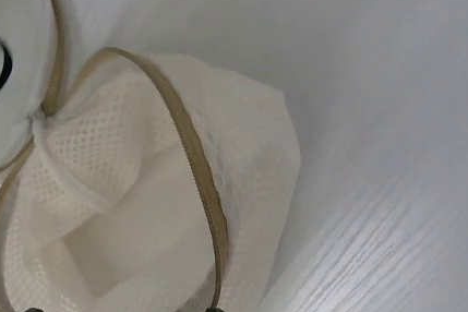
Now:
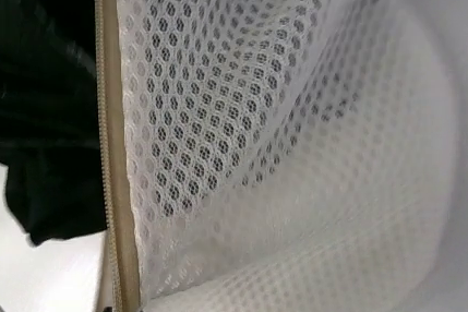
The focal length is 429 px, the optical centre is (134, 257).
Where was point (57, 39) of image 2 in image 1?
moved
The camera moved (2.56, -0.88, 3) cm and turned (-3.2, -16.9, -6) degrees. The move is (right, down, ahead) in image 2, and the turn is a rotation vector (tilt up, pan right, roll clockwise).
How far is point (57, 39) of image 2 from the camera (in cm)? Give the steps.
In image 1: it moved, so can't triangulate
Estimated depth ~ 13.4 cm
